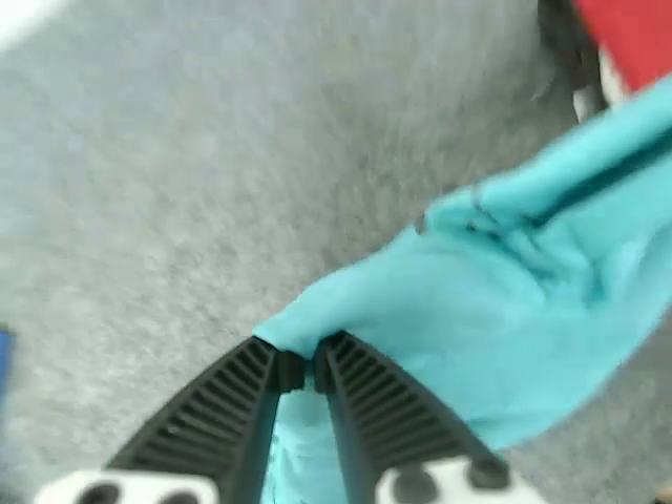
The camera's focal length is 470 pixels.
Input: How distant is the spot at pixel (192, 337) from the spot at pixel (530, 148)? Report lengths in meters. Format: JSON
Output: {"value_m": 0.257}
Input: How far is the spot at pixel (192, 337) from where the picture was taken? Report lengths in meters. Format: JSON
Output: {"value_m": 0.312}
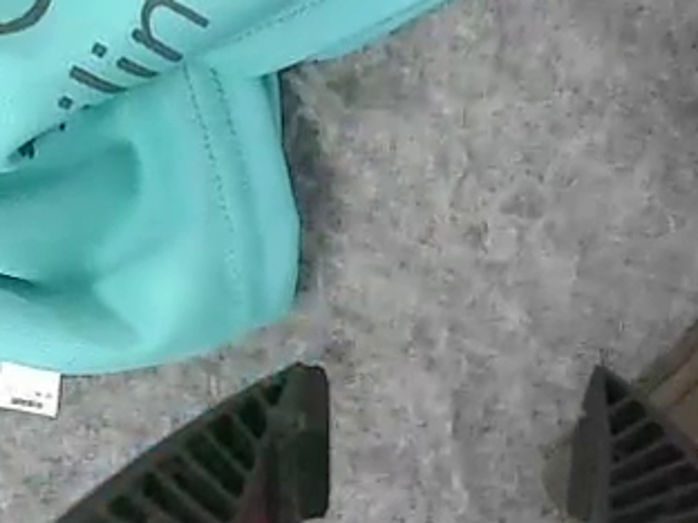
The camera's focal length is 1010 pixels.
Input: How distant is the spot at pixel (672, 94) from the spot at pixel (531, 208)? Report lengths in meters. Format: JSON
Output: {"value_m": 0.044}
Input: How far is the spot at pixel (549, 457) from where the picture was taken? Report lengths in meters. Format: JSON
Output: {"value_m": 0.264}
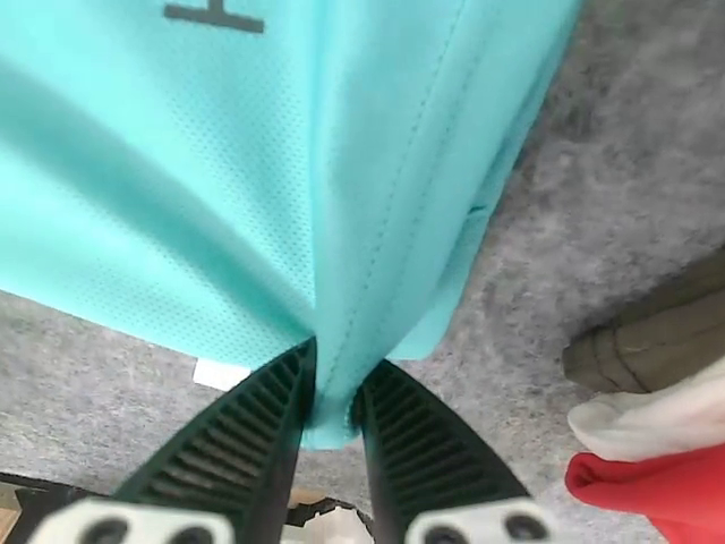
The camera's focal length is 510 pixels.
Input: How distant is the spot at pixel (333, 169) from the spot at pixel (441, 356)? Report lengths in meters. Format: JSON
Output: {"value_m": 0.087}
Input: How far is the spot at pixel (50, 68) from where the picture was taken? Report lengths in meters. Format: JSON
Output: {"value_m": 0.115}
